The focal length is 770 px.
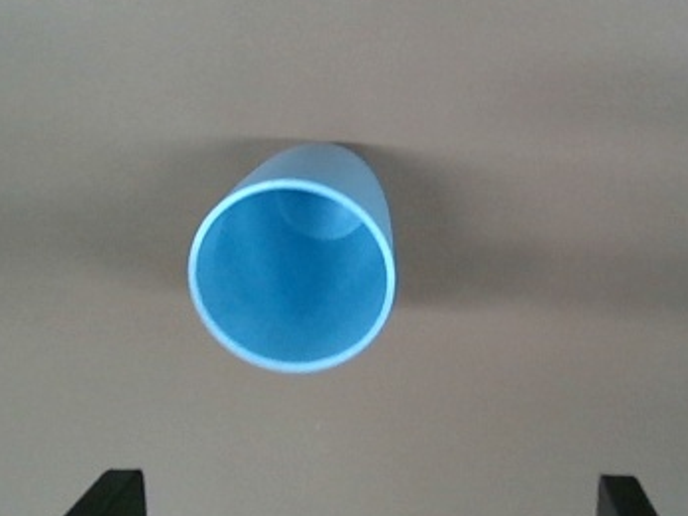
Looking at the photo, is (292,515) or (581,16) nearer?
(581,16)

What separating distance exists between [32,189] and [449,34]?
0.22 meters

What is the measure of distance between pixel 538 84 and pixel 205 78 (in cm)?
16.0

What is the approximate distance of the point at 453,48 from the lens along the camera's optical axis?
0.35 m

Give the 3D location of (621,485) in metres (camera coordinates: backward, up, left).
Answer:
(-0.137, -0.041, -0.050)

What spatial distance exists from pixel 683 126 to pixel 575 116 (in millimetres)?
54

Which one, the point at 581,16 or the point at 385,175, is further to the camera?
the point at 385,175

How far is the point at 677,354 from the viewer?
409mm

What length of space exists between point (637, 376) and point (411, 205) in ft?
0.53

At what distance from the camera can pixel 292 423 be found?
1.471ft

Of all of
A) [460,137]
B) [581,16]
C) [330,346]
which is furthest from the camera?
[460,137]

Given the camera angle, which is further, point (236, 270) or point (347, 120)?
point (347, 120)

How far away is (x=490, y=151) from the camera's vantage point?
0.37 meters

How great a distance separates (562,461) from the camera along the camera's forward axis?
1.452 ft

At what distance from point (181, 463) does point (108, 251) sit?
13.6 cm

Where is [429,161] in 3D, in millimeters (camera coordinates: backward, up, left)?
(-379, 48, -43)

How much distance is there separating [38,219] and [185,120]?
0.10 meters

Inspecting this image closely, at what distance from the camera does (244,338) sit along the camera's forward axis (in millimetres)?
318

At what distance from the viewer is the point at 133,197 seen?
0.40 meters

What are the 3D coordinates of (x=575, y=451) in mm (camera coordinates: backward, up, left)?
(-439, -112, -135)

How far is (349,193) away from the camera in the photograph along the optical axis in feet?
0.95

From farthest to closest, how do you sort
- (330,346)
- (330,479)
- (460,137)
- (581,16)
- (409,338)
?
(330,479), (409,338), (460,137), (581,16), (330,346)

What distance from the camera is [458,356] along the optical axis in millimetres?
421
